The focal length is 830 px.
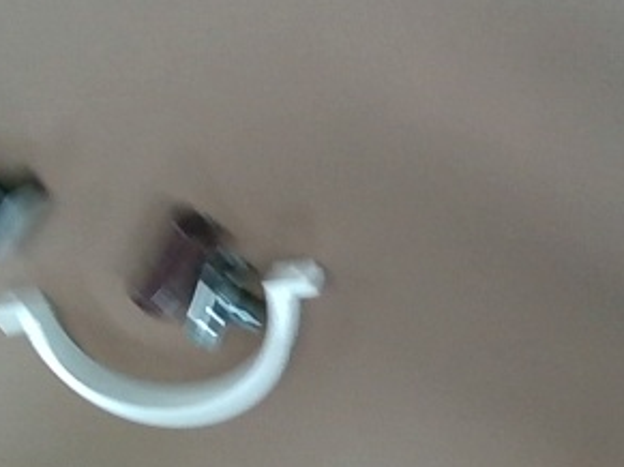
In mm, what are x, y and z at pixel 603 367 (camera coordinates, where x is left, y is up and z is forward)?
(-181, -83, 503)

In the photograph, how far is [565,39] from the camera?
41.6cm

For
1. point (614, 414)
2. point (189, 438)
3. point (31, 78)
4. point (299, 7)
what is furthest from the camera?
point (189, 438)

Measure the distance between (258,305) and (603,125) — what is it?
0.225 meters

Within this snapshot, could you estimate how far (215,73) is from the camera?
1.477ft

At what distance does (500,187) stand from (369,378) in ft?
0.503

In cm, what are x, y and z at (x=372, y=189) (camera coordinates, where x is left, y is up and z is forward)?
(-3.4, 2.5, 46.9)

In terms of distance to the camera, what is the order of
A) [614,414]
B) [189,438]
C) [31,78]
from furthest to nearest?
[189,438] → [614,414] → [31,78]

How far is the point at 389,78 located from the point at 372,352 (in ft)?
0.579

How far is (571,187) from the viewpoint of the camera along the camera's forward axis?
45.2 cm

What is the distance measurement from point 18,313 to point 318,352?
0.605 feet

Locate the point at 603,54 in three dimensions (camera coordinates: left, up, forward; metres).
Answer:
(-0.151, 0.093, 0.416)

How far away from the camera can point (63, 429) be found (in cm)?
58.0

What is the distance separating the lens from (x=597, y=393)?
20.17 inches

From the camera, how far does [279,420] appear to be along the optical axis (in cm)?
55.3

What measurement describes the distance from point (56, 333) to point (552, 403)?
0.315m

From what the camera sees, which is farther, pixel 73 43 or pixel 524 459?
pixel 524 459

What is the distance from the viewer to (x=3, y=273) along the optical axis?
1.730 feet

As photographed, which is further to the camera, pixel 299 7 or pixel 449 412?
pixel 449 412

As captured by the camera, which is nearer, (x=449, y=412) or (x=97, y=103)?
(x=97, y=103)

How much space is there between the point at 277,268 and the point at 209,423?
0.130 meters

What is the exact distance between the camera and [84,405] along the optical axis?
1.863ft

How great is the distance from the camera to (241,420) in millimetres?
557
